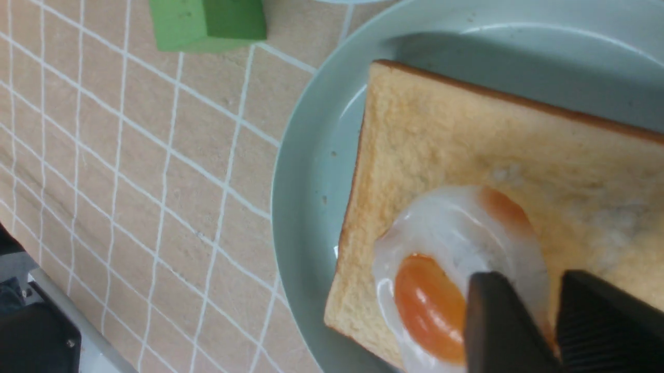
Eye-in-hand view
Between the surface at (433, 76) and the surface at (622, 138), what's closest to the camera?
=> the surface at (622, 138)
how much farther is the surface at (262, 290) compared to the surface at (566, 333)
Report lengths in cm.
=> 13.9 centimeters
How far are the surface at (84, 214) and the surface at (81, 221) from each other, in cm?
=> 1.0 centimeters
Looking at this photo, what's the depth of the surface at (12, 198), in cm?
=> 42.9 centimeters
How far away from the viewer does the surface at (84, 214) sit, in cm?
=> 35.6 centimeters
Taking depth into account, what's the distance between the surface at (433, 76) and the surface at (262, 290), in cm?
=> 15.5 centimeters
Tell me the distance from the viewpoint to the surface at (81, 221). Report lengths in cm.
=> 36.1 centimeters
